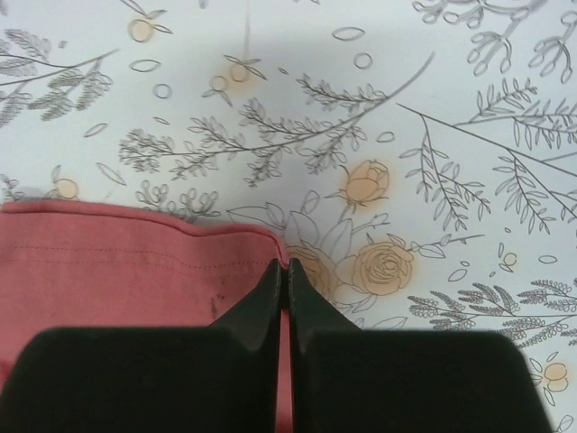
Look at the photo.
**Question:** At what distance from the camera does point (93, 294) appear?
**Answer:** 15.8 cm or so.

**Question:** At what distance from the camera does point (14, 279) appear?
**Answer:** 15.8 cm or so.

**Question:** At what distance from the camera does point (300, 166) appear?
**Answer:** 14.7 cm or so.

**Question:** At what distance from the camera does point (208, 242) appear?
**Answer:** 15.3 cm or so.

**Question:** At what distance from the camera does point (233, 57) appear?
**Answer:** 13.5 cm or so.

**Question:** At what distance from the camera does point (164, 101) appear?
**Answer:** 14.1 cm or so.

